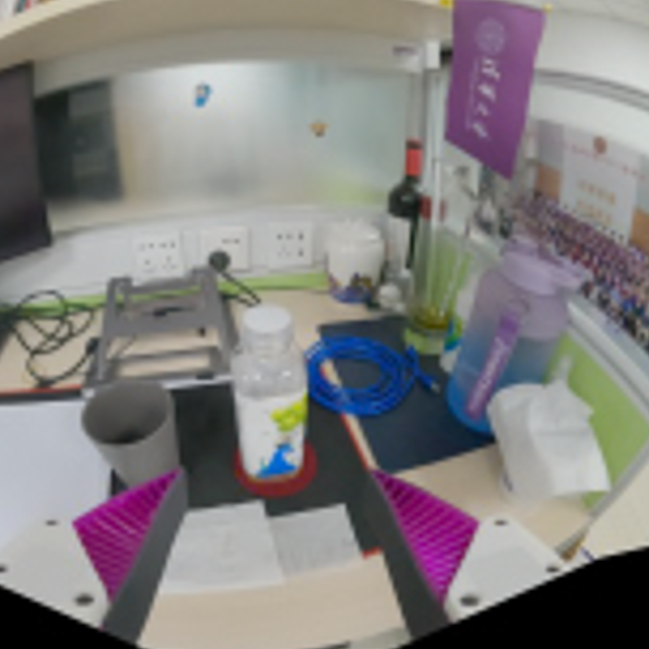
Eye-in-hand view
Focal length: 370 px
Query: Is the cup seen at 125,416 out past 0.5 m from the camera? Yes or no?
Result: No
Query: The bench seen at 6,369 and the spot at 194,476: which of them is farther from the lens?
Result: The bench seen at 6,369
Query: Which is the far one, the spot at 283,10 or the spot at 343,172?
Result: The spot at 343,172
Query: Answer this for the image: the spot at 249,108 closer to the camera than the spot at 531,552? Yes or no?
Result: No
Query: In the actual world, the spot at 155,454 is how far from the spot at 194,476?
Result: Approximately 0.085 m
Query: For the log: distance between the spot at 343,172 and the spot at 249,108?
Result: Approximately 0.200 m
Query: Give the 3D distance separating the spot at 531,552 and the spot at 548,365.
Result: Approximately 0.342 m
Query: farther from camera: the spot at 548,365 or the spot at 155,454?
Result: The spot at 548,365
